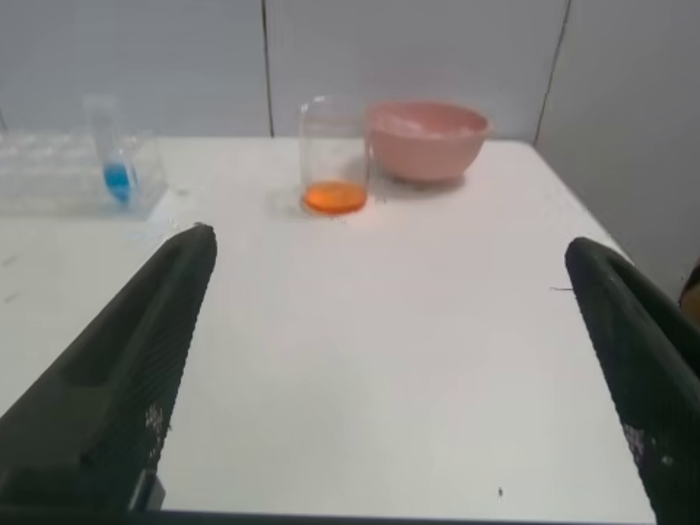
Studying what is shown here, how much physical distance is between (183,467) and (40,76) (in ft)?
2.11

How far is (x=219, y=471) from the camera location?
0.27 meters

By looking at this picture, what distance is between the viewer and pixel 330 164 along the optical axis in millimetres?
493

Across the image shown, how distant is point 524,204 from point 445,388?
30.3cm

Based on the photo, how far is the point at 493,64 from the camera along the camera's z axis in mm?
661

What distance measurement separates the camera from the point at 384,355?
34.2 cm

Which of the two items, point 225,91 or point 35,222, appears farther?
point 225,91

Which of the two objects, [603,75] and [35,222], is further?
[603,75]

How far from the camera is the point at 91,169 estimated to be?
19.71 inches

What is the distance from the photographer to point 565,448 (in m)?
0.28

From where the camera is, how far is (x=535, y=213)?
522mm

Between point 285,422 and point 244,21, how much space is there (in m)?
0.54

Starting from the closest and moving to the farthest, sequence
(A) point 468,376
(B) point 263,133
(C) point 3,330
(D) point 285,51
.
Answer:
(A) point 468,376 → (C) point 3,330 → (D) point 285,51 → (B) point 263,133

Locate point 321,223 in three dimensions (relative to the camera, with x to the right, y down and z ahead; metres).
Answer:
(-0.030, -0.040, 0.497)

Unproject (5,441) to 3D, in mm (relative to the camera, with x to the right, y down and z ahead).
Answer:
(-49, 25, 66)

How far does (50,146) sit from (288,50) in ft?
1.06

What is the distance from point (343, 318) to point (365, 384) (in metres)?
0.07

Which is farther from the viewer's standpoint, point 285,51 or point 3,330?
point 285,51

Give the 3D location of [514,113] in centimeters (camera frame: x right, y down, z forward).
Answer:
(24.3, -22.1, 70.1)

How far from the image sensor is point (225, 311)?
0.38 m

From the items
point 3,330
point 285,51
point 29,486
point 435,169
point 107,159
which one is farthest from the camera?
point 285,51

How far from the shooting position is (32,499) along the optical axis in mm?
63

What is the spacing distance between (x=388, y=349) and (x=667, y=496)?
268mm
